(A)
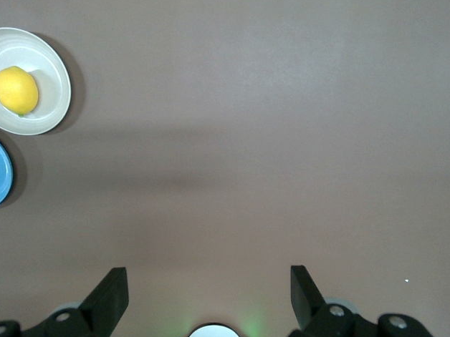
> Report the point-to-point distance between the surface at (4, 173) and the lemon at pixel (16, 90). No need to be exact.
roughly 190 millimeters
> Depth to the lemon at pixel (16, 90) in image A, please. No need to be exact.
roughly 498 millimeters
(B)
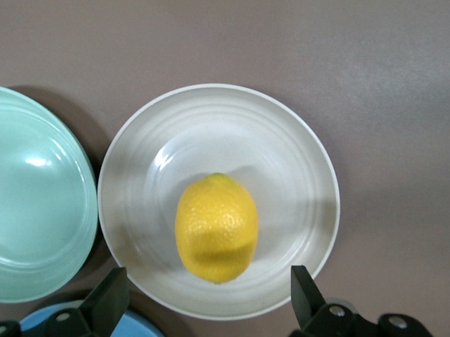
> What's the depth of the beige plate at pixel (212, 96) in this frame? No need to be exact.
roughly 217 millimeters
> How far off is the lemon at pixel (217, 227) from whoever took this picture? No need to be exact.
roughly 184 millimeters
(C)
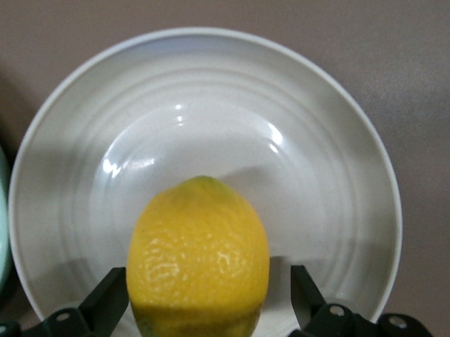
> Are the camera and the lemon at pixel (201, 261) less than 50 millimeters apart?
no
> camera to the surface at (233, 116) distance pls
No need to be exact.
roughly 146 millimeters
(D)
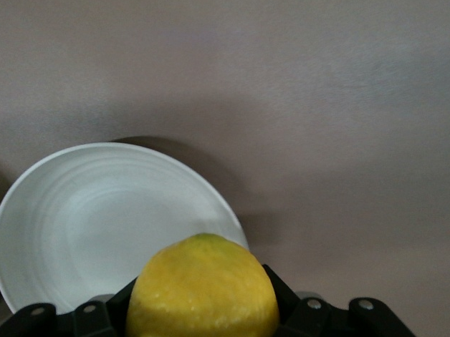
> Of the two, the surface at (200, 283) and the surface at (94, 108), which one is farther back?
the surface at (94, 108)
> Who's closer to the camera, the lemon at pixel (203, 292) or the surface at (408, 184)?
the lemon at pixel (203, 292)
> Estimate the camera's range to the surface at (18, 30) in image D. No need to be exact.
roughly 193 millimeters
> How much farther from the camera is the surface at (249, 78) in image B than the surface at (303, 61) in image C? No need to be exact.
108 millimeters
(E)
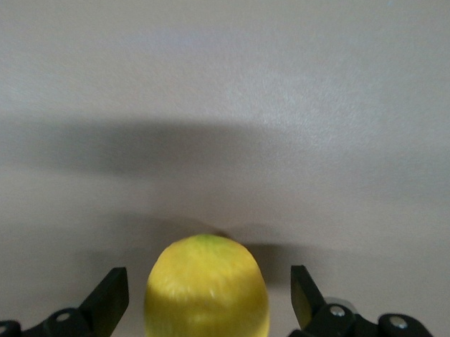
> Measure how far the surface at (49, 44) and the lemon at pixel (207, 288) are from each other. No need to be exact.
roughly 144 millimeters
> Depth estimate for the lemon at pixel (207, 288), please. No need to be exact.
roughly 120 millimeters
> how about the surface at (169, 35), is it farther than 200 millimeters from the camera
no
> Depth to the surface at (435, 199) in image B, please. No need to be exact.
roughly 222 millimeters
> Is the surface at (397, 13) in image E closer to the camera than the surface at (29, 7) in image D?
yes
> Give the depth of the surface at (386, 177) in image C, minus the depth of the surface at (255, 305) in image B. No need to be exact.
-109 millimeters
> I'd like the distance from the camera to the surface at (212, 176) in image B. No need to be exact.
roughly 201 millimeters
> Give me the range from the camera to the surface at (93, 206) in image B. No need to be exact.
roughly 238 millimeters
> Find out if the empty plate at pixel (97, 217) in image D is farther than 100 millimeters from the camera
yes
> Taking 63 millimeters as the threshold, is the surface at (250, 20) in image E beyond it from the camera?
yes
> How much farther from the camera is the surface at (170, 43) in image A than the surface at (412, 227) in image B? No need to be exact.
304 millimeters
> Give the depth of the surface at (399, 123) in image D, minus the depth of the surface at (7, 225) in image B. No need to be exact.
-78 millimeters
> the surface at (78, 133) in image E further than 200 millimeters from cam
no
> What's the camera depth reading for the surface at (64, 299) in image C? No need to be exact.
roughly 155 millimeters
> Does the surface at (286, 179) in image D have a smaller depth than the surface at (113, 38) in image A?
yes
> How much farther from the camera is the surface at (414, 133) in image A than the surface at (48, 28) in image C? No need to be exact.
409 millimeters
